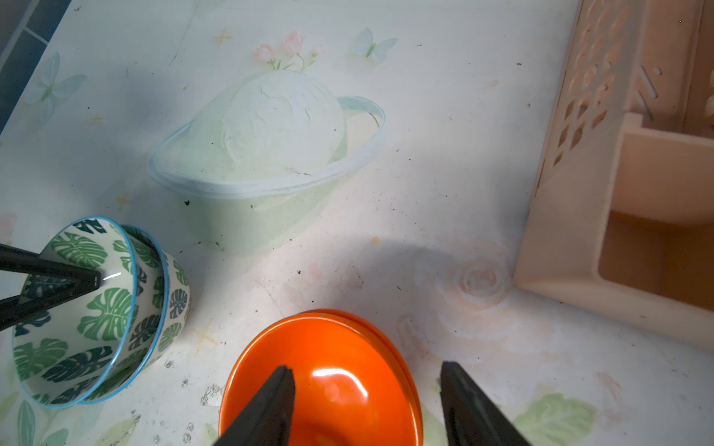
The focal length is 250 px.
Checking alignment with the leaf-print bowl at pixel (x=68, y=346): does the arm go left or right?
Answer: Left
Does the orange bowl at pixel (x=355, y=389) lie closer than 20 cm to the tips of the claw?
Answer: Yes
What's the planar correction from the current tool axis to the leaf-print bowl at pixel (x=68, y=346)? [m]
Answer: Left by 0.229 m / down by 0.077 m
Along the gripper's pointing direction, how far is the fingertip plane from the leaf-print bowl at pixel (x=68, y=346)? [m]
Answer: 0.073 m
